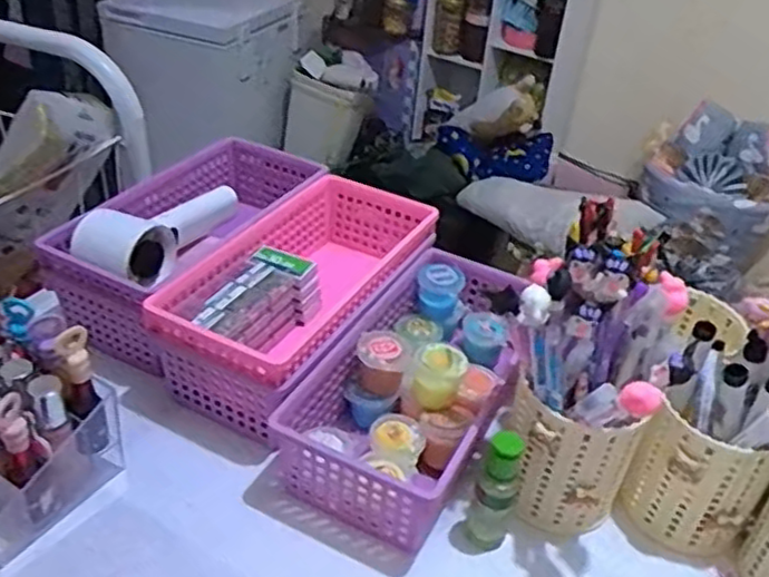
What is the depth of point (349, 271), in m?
0.553
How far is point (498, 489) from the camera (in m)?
0.449
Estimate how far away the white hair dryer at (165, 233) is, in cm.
60.2
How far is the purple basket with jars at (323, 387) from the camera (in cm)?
54.4
